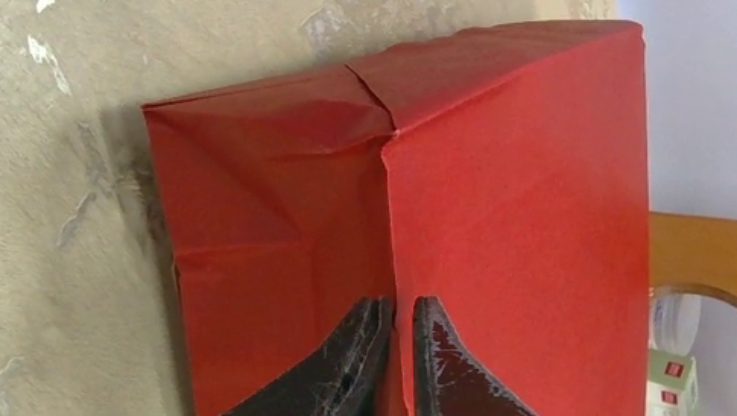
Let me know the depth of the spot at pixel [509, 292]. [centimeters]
21.0
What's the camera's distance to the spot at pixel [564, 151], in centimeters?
23.9
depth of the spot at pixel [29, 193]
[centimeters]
18.6
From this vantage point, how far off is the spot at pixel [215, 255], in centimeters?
19.4
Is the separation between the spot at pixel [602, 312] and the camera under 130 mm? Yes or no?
No
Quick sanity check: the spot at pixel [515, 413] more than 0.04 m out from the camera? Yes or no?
Yes
